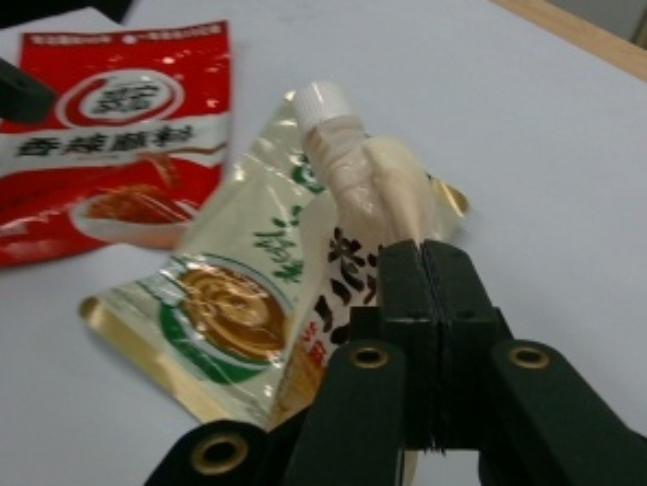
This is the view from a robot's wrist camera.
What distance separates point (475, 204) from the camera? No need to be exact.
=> The depth is 293mm.
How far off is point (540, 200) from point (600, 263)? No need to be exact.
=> Roughly 55mm in a straight line.
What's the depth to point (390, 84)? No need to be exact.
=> Maybe 375mm.
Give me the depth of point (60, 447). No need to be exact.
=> The camera is 218mm from point (60, 447).
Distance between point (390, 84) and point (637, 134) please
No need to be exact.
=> Approximately 190mm.
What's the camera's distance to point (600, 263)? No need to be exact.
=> It's about 260mm away.
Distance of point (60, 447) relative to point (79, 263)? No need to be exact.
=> It's about 101mm.
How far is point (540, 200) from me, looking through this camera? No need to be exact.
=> About 292mm from the camera.
